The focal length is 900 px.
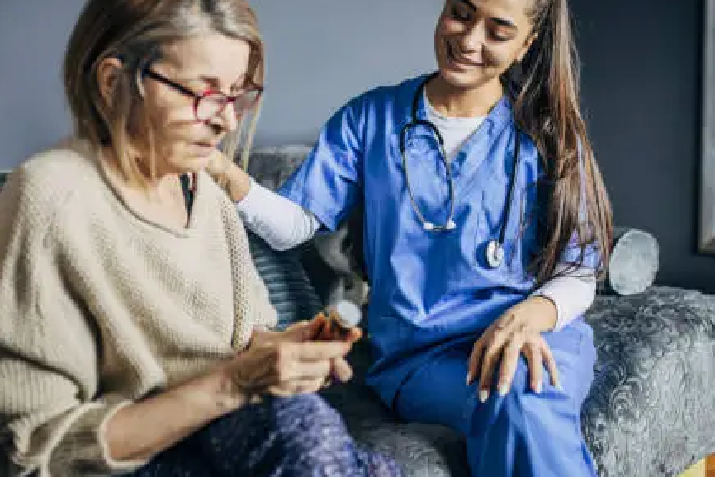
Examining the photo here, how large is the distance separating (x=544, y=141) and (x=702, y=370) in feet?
1.93

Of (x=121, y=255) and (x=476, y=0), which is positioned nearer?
(x=121, y=255)

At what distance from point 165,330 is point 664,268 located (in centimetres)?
239

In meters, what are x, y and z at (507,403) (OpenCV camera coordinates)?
(0.22, 0.24, 1.33)

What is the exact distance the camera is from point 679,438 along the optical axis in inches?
67.2

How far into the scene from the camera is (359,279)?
1.93m

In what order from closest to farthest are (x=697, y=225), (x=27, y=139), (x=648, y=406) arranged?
(x=648, y=406), (x=27, y=139), (x=697, y=225)

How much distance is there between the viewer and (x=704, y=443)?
180 centimetres

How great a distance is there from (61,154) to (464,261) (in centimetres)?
73

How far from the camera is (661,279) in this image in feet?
10.2

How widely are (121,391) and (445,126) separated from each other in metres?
0.77

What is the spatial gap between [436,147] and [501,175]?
120 millimetres

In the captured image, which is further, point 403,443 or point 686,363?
point 686,363

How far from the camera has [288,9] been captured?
238 cm

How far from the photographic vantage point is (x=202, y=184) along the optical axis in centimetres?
123

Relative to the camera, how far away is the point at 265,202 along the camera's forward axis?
1505mm

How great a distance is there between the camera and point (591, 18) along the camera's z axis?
320 cm

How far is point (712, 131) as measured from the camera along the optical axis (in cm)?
290

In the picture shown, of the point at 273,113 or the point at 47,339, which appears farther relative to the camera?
the point at 273,113

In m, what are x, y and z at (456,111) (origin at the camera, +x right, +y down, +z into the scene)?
(0.18, -0.22, 1.59)

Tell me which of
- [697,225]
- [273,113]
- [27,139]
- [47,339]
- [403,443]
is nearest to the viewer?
[47,339]

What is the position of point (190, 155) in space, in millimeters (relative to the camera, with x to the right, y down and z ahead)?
(-207, -102, 1106)

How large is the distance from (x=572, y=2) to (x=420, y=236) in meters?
2.03
